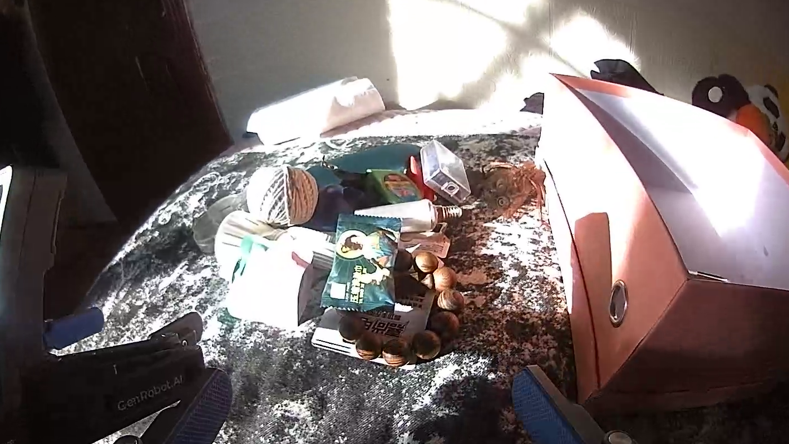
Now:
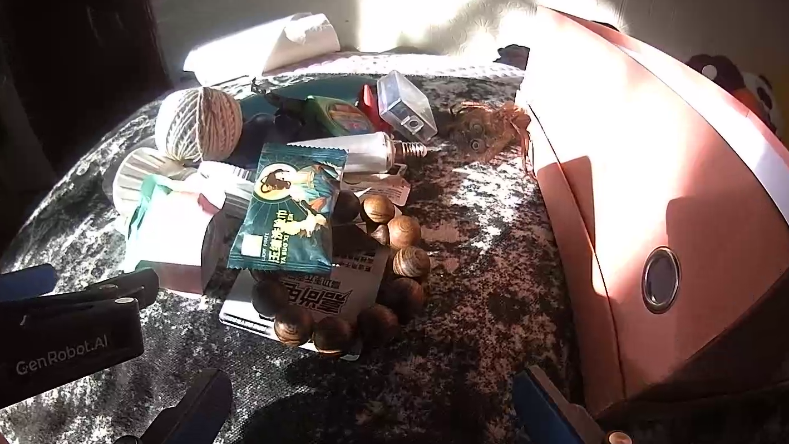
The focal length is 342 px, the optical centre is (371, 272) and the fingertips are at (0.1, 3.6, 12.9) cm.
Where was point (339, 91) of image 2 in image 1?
[390, 159]
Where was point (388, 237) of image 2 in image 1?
[433, 283]
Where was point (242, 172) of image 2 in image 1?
[325, 236]
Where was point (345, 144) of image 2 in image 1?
[400, 212]
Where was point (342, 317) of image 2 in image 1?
[402, 339]
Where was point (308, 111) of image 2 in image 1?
[368, 183]
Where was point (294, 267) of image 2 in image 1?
[368, 306]
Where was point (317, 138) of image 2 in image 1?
[377, 206]
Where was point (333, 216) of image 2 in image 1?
[394, 269]
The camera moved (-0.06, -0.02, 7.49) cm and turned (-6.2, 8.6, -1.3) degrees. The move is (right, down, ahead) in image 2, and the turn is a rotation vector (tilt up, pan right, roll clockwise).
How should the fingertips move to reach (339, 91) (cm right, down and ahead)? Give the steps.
In image 1: (390, 159)
Lens distortion: too large to triangulate
Depth ≈ 27.7 cm
Right of the camera ≈ -2.9 cm
Down from the camera ≈ -16.3 cm
Offset = (right, down, depth) − fingertips = (-2.9, -16.3, 27.7) − (0.1, 3.6, 12.9) = (-3.0, -19.9, 14.8) cm
Is that point where the fingertips would close? no
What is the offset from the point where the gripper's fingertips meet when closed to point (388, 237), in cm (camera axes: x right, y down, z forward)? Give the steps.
In image 1: (433, 283)
Lens distortion: small
Corrected for the turn = (433, 283) rotated by (6.2, -8.6, 1.3) degrees = (381, 247)
Disparity in y = 247 − 237 = 10 px
Pixels from centre = 247 − 272 = -25 px
Depth = (focal length × move down − pixels from centre × move ahead) / disparity = (342 × (-0.02) − (-25) × 7.49) / 10 = (-6.84 − (-187.25)) / 10 = 180.41 / 10 = 18.0 cm
Right of the camera = (x − centre x) × depth / focal length = (388 − 371) × 18.0 / 342 = 0.9 cm
Down from the camera = (y − centre y) × depth / focal length = (237 − 272) × 18.0 / 342 = -1.8 cm
Offset = (right, down, depth) − fingertips = (0.9, -1.8, 18.0) − (0.1, 3.6, 12.9) = (0.8, -5.4, 5.1) cm
Is that point where the fingertips would close? no
